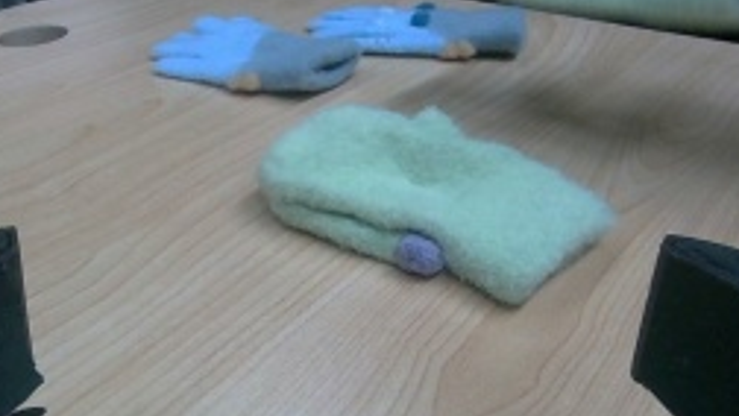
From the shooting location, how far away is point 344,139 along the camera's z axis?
0.767ft

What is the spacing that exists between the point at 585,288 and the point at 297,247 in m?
0.09

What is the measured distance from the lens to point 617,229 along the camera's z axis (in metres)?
0.24

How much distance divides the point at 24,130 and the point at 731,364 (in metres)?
0.31

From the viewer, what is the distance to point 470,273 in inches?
8.03

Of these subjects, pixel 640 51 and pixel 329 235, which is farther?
pixel 640 51

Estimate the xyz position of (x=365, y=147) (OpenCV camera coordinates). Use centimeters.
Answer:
(-0.2, -2.1, 23.2)

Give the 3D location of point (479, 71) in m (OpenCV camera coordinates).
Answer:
(0.060, -0.077, 0.375)

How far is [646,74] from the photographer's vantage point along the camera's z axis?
14.89 inches

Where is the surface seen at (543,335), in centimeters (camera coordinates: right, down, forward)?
(5.0, 3.7, 19.3)

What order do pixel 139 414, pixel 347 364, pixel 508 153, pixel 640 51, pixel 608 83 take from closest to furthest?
pixel 139 414 → pixel 347 364 → pixel 508 153 → pixel 608 83 → pixel 640 51

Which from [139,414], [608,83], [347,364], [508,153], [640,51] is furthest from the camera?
[640,51]

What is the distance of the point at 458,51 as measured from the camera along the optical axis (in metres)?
0.39

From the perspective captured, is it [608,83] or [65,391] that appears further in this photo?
[608,83]

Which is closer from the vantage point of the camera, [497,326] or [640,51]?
[497,326]

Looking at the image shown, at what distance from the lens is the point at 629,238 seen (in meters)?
0.24

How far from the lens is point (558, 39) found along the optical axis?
0.43 metres

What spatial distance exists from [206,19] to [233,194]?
0.665ft

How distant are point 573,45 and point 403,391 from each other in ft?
1.02

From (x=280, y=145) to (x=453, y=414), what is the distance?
0.381ft

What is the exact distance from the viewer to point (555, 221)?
0.21 m

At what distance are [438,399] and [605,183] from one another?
14.2 centimetres

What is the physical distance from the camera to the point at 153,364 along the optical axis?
6.71 inches
